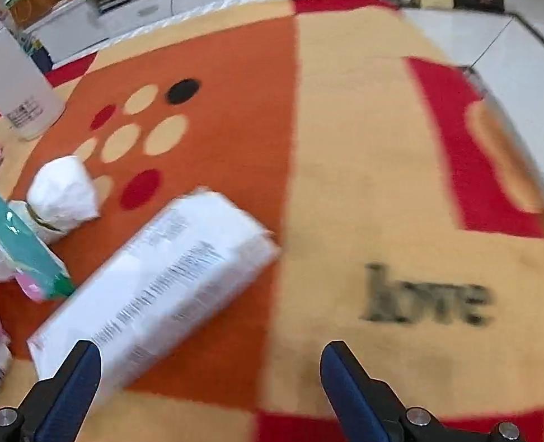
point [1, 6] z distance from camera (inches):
55.2
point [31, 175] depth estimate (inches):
10.1
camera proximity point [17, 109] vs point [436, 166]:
point [436, 166]
